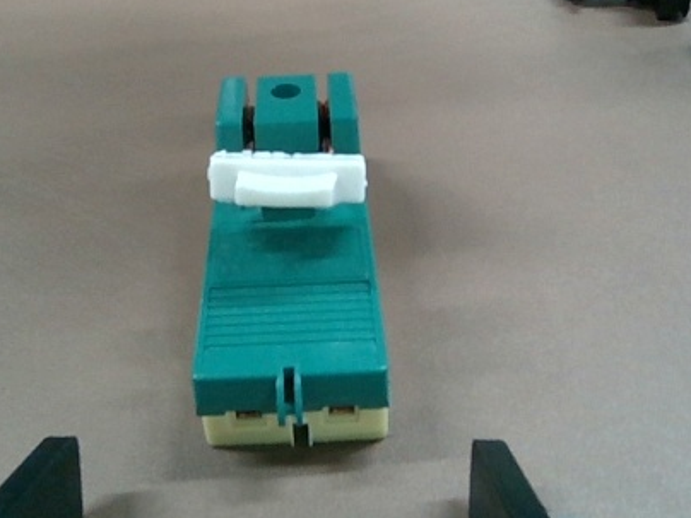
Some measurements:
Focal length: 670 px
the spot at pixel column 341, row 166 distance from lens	17 cm
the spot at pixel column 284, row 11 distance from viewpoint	35 cm
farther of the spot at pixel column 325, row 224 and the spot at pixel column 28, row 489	the spot at pixel column 325, row 224
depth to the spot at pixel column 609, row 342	19 cm
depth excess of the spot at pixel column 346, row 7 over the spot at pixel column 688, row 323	16 cm
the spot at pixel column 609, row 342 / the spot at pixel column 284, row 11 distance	25 cm
